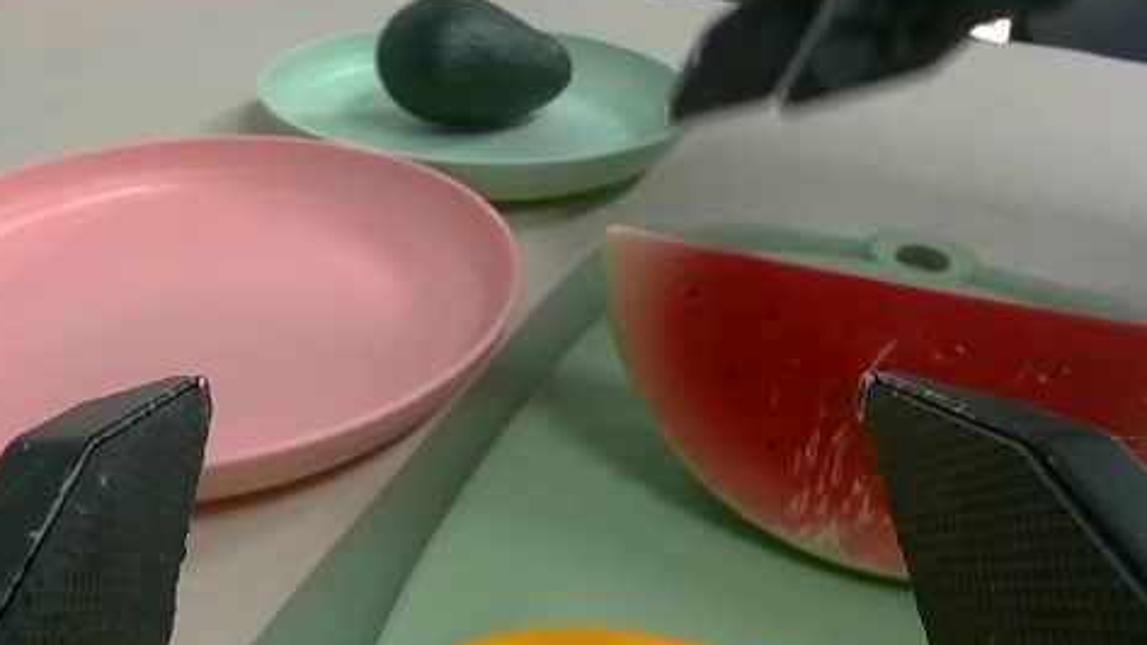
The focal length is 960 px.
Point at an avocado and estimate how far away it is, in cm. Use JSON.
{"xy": [471, 59], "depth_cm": 37.1}
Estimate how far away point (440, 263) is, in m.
0.28
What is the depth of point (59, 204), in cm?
31.0
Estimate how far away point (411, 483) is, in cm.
20.3
